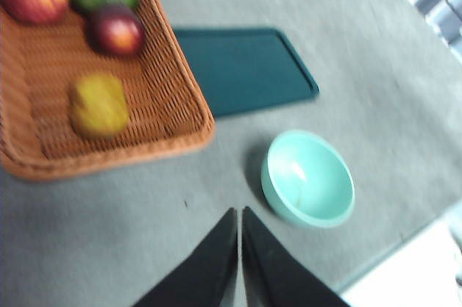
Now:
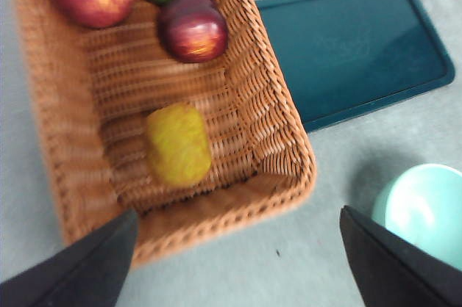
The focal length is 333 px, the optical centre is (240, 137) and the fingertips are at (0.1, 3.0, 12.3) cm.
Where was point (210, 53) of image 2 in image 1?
[129, 46]
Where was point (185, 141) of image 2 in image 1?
[107, 94]
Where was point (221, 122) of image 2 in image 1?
[138, 101]
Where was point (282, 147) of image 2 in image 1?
[188, 113]
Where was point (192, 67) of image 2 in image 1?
[114, 61]
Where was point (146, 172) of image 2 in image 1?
[69, 130]
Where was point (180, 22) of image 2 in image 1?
[105, 19]
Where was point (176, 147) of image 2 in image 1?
[99, 97]
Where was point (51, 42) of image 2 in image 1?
out of view
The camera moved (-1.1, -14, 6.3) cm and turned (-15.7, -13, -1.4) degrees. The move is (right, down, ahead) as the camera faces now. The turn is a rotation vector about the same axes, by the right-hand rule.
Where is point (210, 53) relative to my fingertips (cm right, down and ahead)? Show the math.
In image 1: (129, 46)
Lens distortion: small
Corrected for the turn = (129, 46) rotated by (15.7, 13, 1.4) degrees = (204, -57)
Parallax in y = -57 - 53 = -110 px
Pixels from centre = -57 - 137 = -194 px
Depth = (focal length * move down - pixels from centre * move ahead) / parallax = (333 * (-14) - (-194) * 6.3) / (-110) = (-4662 - (-1222.2)) / (-110) = -3439.8 / (-110) = 31.3 cm
Right of the camera = (x - centre x) * depth / focal length = (210 - 240) * 31.3 / 333 = -2.8 cm
Down from the camera = (y - centre y) * depth / focal length = (53 - 137) * 31.3 / 333 = -7.9 cm
Offset = (right, down, depth) - fingertips = (-2.8, -7.9, 31.3) - (0.1, 3.0, 12.3) = (-2.9, -10.9, 19.0) cm
Would closing now pinch that exact spot? no
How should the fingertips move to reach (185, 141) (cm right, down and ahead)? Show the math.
In image 1: (107, 94)
Lens distortion: small
Corrected for the turn = (107, 94) rotated by (15.7, 13, 1.4) degrees = (185, -1)
Parallax in y = -1 - 141 = -142 px
Pixels from centre = -1 - 137 = -138 px
Depth = (focal length * move down - pixels from centre * move ahead) / parallax = (333 * (-14) - (-138) * 6.3) / (-142) = (-4662 - (-869.4)) / (-142) = -3792.6 / (-142) = 26.7 cm
Right of the camera = (x - centre x) * depth / focal length = (185 - 240) * 26.7 / 333 = -4.4 cm
Down from the camera = (y - centre y) * depth / focal length = (141 - 137) * 26.7 / 333 = 0.3 cm
Offset = (right, down, depth) - fingertips = (-4.4, 0.3, 26.7) - (0.1, 3.0, 12.3) = (-4.5, -2.7, 14.4) cm
Would closing now pinch that exact spot? no
